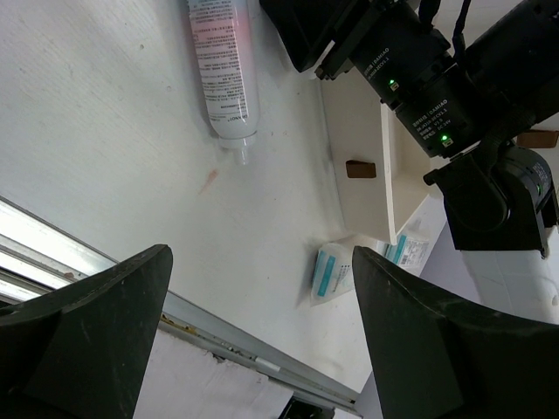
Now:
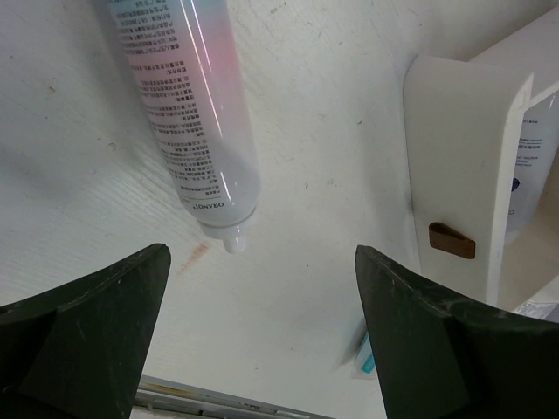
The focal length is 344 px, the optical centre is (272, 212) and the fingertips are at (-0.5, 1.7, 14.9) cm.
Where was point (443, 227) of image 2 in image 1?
[354, 161]
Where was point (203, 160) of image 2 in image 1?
[238, 85]
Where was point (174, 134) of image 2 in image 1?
[223, 69]
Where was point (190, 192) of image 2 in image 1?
[228, 109]
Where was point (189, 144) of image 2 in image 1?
[232, 75]
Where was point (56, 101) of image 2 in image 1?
[144, 54]
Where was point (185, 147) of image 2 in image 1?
[229, 76]
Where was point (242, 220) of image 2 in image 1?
[249, 135]
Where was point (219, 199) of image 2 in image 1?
[245, 112]
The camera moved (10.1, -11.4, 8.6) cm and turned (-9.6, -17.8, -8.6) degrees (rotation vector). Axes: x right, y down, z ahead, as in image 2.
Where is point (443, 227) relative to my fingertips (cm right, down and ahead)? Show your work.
In image 1: (354, 161)
Lens distortion: small
With the camera's turn undone = (354, 161) rotated by (9.6, 17.8, 8.6) degrees = (500, 112)
Parallax in y = 112 − 227 = -115 px
Pixels from centre = 112 − 212 = -100 px
Depth = (focal length × move down − pixels from centre × move ahead) / parallax = (344 × (-11.4) − (-100) × 8.6) / (-115) = (-3921.6 − (-860)) / (-115) = -3061.6 / (-115) = 26.6 cm
Right of the camera = (x − centre x) × depth / focal length = (443 − 272) × 26.6 / 344 = 13.2 cm
Down from the camera = (y − centre y) × depth / focal length = (227 − 212) × 26.6 / 344 = 1.2 cm
Offset = (right, down, depth) − fingertips = (13.2, 1.2, 26.6) − (-0.5, 1.7, 14.9) = (13.7, -0.5, 11.7) cm
Between the fingers? no
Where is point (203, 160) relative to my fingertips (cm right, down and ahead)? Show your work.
In image 1: (238, 85)
Lens distortion: small
With the camera's turn undone = (238, 85) rotated by (9.6, 17.8, 8.6) degrees = (374, 14)
Parallax in x = 374 − 203 = 171 px
Pixels from centre = 374 − 272 = 102 px
Depth = (focal length × move right − pixels from centre × move ahead) / parallax = (344 × 10.1 − 102 × 8.6) / 171 = (3474.4 − 877.2) / 171 = 2597.2 / 171 = 15.2 cm
Right of the camera = (x − centre x) × depth / focal length = (203 − 272) × 15.2 / 344 = -3.0 cm
Down from the camera = (y − centre y) × depth / focal length = (160 − 212) × 15.2 / 344 = -2.3 cm
Offset = (right, down, depth) − fingertips = (-3.0, -2.3, 15.2) − (-0.5, 1.7, 14.9) = (-2.5, -4.0, 0.3) cm
Between the fingers? no
